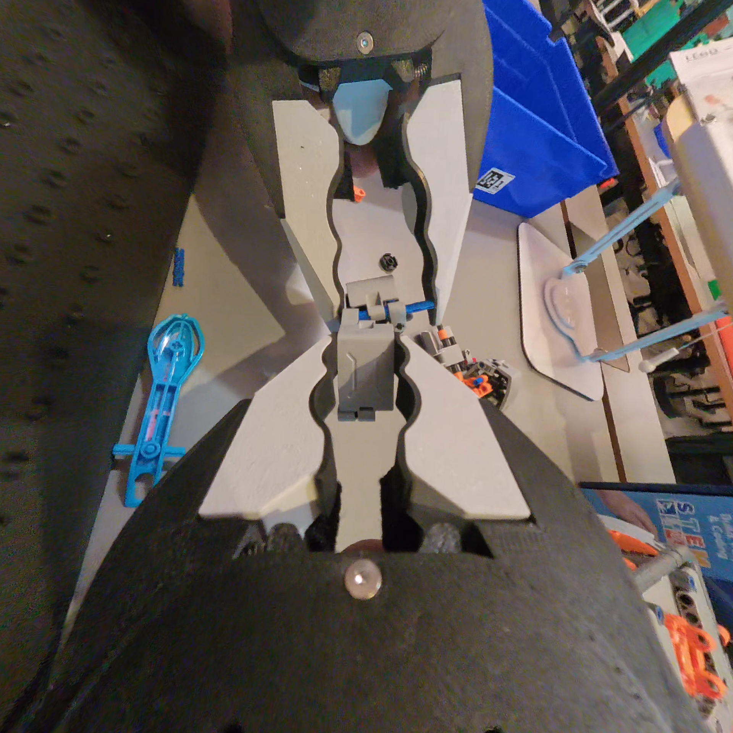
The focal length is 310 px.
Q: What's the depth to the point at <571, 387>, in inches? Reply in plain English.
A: Its depth is about 14.7 in.
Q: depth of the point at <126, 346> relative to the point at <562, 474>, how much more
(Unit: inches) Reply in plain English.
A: Looks like 3.0 in.
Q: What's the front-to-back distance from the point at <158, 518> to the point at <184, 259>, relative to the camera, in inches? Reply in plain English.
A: Close to 4.9 in.
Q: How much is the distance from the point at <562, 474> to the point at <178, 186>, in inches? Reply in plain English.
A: approx 9.3 in
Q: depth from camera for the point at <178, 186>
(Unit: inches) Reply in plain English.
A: Roughly 7.3 in.
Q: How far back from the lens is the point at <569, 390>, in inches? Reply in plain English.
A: Roughly 14.8 in from the viewpoint.
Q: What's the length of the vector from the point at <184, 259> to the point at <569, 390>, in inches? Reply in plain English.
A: ~16.4 in
